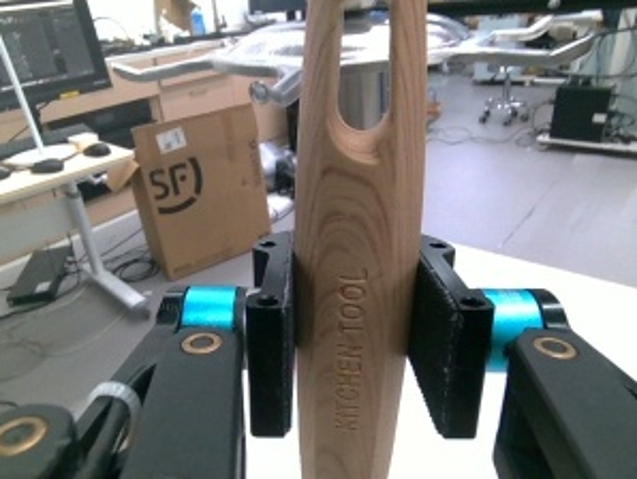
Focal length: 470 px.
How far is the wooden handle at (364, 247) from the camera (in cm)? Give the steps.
Physical size ≈ 2.4 cm
Opposite edges: (295, 244), (417, 250)
Apparent size = √((417 - 295)² + (250 - 244)²) = 122 px
Depth = focal length × physical size / apparent size = 470 × 2.4 / 122 = 9.2 cm
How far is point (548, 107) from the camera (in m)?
3.790
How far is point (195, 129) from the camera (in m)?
1.835
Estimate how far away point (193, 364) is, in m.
0.067
